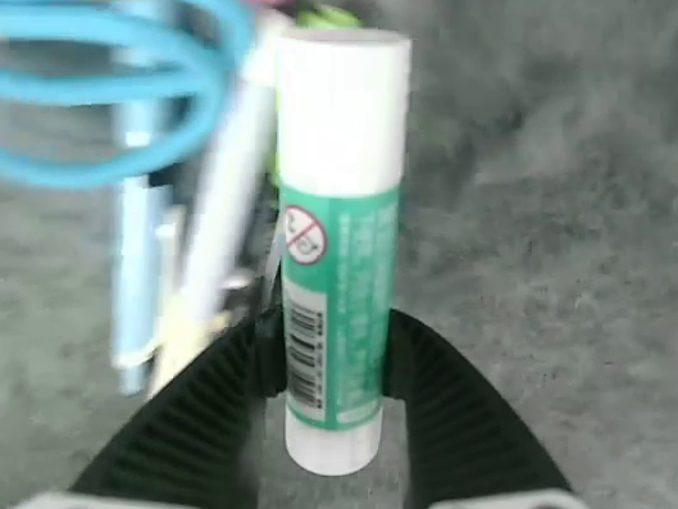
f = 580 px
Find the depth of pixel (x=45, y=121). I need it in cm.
14.4cm

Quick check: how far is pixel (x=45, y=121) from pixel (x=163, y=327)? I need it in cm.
6.0cm

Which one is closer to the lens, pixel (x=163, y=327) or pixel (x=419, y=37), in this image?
pixel (x=419, y=37)

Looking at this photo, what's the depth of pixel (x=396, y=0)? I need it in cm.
12.7cm

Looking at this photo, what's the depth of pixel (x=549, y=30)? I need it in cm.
12.7cm

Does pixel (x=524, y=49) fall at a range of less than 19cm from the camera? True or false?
true

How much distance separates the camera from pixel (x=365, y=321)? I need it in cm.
11.1cm

